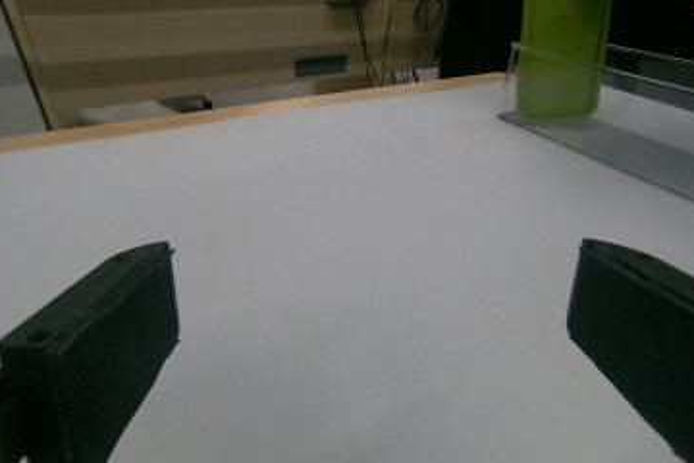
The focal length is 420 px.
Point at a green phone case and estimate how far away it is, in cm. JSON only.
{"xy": [563, 31], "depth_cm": 40.3}
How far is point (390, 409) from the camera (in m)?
0.165
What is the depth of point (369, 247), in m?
0.251
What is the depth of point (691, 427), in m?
0.067
